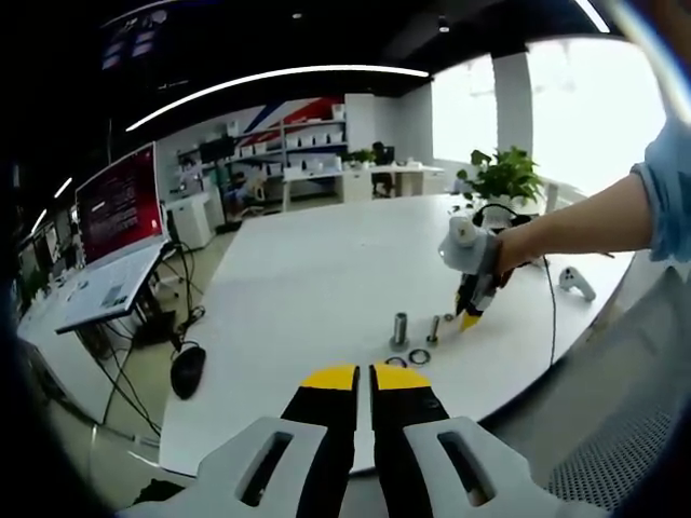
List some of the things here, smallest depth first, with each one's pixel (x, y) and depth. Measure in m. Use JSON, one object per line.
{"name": "black computer mouse", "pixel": [187, 368], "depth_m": 0.277}
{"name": "metal bolt", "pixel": [398, 340], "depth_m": 0.351}
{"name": "metal bolt", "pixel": [432, 337], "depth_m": 0.353}
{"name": "green potted plant", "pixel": [509, 178], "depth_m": 0.790}
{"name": "white cabinet", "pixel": [189, 215], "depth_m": 2.710}
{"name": "white cabinet", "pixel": [354, 186], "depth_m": 3.058}
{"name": "computer monitor", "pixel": [224, 147], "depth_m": 3.190}
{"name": "white cabinet", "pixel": [433, 182], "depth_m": 3.468}

